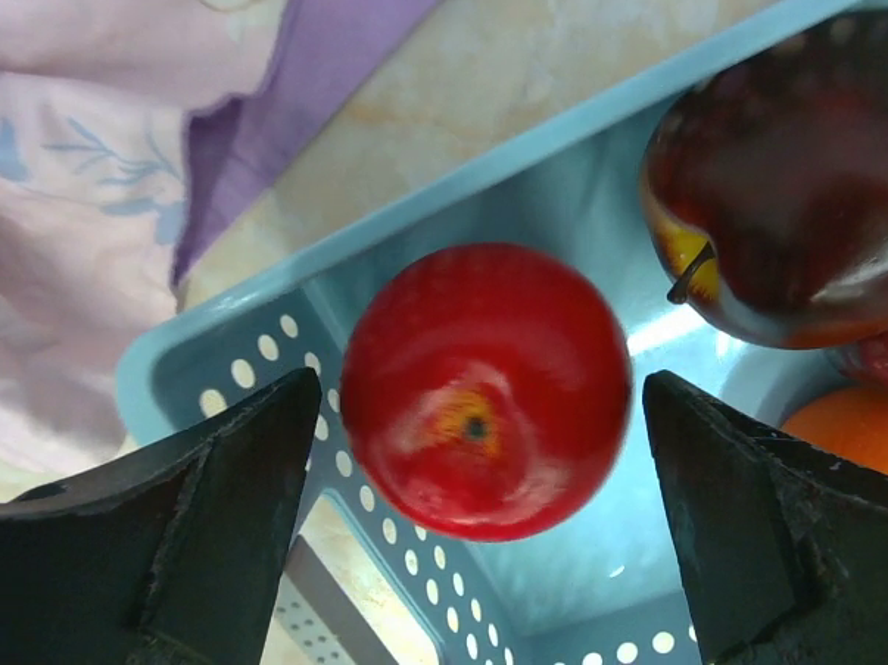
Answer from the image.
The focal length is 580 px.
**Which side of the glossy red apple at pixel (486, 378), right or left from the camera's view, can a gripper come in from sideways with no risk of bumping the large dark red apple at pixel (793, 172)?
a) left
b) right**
a)

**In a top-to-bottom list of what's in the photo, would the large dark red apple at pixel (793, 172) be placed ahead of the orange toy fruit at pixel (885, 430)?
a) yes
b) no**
a)

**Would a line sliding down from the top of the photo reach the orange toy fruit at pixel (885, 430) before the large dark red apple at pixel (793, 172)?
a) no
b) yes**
a)

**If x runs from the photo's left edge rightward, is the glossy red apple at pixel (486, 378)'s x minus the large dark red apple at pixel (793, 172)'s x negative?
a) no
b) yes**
b)

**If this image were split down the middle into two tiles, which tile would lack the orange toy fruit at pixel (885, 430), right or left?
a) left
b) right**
a)

